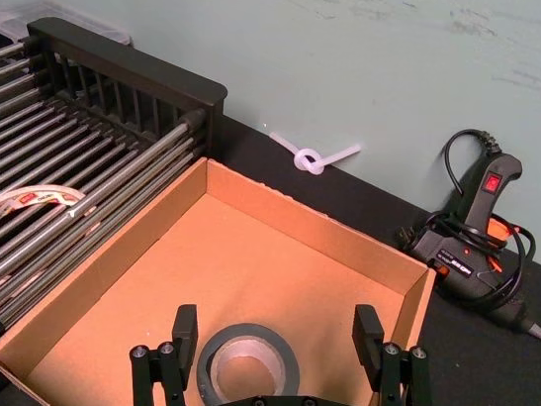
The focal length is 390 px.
Question: What distance is the silver tape at column 245, row 364 from the camera at? Measure in centimetres.
Answer: 25.2 centimeters

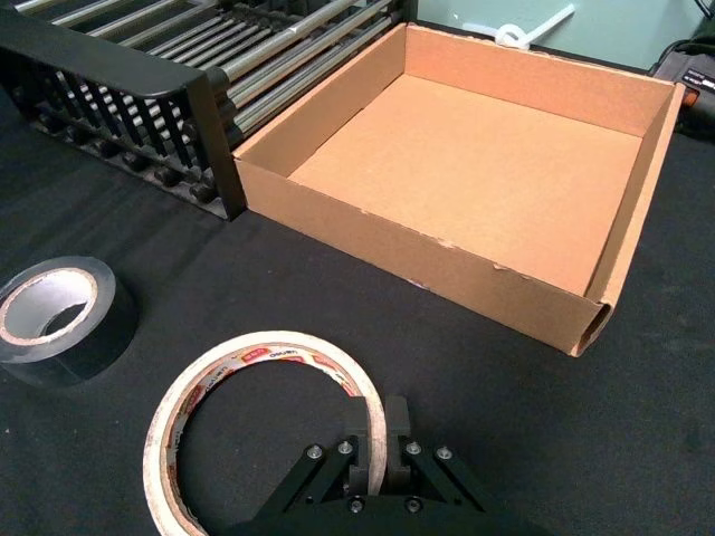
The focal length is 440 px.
Question: What distance is the white tape at column 263, row 420 from the camera at? Measure in centimetres.
Answer: 18.4 centimeters

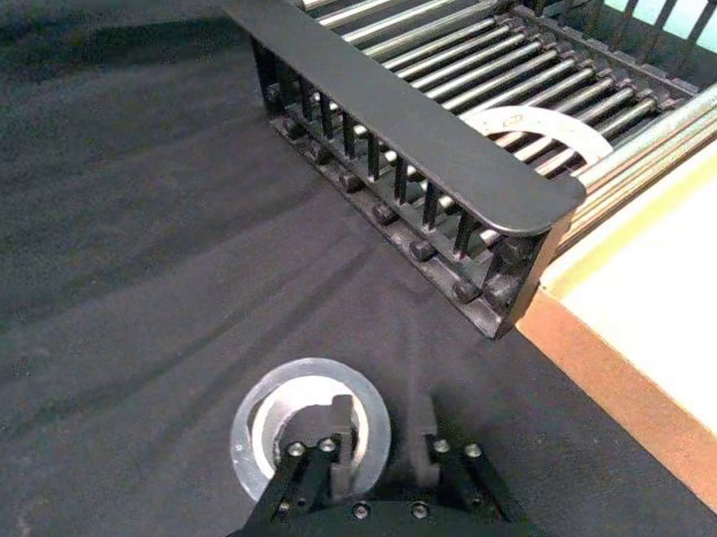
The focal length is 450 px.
Question: What distance is the point at column 639, row 409 from the camera at? Measure in centimetres.
Answer: 17.2 centimeters

